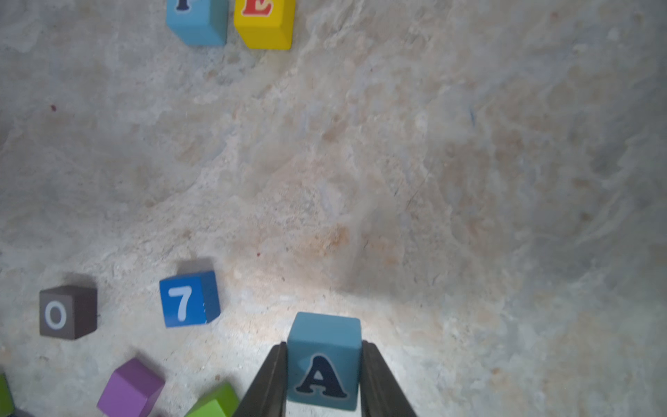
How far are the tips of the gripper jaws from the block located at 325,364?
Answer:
12 millimetres
